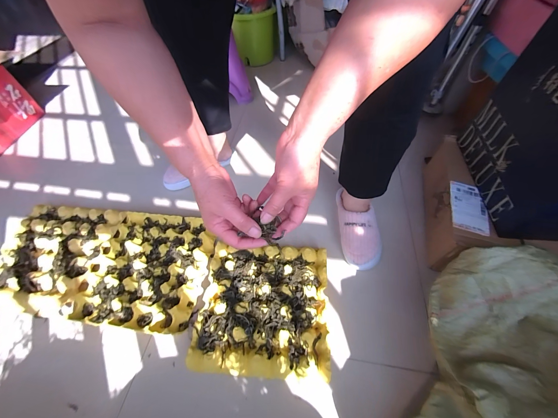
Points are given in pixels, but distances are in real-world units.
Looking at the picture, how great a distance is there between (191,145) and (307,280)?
1.281ft

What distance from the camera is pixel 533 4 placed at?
0.56 meters

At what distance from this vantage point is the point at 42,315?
53.2 cm

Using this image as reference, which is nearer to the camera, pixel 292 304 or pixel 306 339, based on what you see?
pixel 306 339

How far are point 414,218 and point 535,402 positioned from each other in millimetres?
425

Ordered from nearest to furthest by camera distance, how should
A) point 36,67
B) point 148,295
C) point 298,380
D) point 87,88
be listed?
point 298,380
point 148,295
point 87,88
point 36,67

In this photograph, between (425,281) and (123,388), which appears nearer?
(123,388)

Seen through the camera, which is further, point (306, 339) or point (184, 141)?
point (306, 339)

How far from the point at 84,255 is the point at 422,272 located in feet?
2.79

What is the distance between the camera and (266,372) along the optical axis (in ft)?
1.51

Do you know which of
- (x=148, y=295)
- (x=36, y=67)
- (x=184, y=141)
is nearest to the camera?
(x=184, y=141)

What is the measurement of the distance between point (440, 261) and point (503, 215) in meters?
0.15

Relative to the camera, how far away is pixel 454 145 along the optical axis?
628 millimetres

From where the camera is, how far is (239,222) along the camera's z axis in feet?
0.99

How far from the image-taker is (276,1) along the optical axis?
109.7 centimetres

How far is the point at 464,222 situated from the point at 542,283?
0.19 meters

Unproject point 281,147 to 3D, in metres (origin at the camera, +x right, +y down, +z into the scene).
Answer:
(0.003, -0.077, 0.296)

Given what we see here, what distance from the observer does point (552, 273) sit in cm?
34.0

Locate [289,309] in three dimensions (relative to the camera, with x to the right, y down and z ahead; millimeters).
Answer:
(23, 215, 502)

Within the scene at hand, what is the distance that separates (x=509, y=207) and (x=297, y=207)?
1.462 feet

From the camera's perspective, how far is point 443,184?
0.60m

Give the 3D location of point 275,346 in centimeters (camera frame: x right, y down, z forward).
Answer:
(-0.8, 27.8, 47.7)

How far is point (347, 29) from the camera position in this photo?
0.25 m
